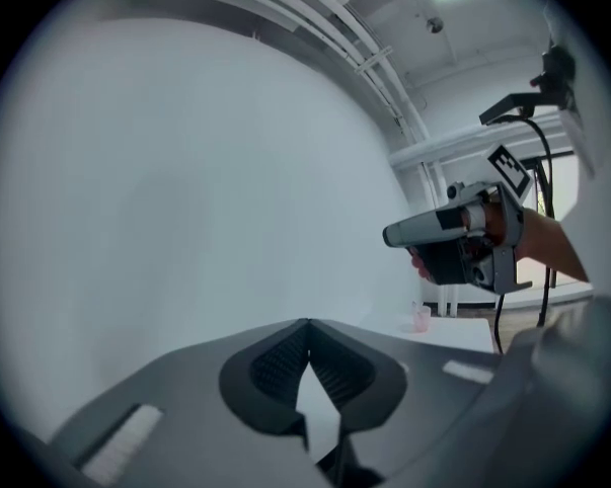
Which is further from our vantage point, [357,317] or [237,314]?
[357,317]

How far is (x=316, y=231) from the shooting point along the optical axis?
531 millimetres

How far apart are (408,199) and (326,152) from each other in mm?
1389

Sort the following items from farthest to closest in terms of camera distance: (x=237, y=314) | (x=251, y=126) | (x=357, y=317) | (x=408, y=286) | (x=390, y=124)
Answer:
1. (x=390, y=124)
2. (x=408, y=286)
3. (x=357, y=317)
4. (x=251, y=126)
5. (x=237, y=314)

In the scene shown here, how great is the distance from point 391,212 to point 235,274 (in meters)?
1.137

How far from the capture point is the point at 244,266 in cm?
34.2

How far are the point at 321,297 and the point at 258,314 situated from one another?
0.765 feet

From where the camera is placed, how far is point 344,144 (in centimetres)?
75.8

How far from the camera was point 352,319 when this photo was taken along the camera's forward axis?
60.5cm

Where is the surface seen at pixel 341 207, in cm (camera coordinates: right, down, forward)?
(15.9, -16.3, 65.0)

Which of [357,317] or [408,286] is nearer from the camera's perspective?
[357,317]

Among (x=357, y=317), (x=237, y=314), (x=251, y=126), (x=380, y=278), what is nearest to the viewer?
(x=237, y=314)

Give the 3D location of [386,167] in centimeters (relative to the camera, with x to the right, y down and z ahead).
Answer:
(71.5, -68.7, 118.3)

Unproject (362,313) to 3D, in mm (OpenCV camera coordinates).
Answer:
(265, 327, 654)

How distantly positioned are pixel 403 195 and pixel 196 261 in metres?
1.782

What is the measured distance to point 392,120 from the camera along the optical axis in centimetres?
135.8

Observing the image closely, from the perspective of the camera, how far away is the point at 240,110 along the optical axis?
15.21 inches

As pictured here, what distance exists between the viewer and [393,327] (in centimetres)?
55.4

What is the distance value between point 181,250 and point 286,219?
28.2 cm

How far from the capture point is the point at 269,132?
17.80 inches

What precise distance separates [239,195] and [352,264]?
1.671ft

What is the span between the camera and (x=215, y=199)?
316 millimetres

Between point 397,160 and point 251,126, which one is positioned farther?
point 397,160
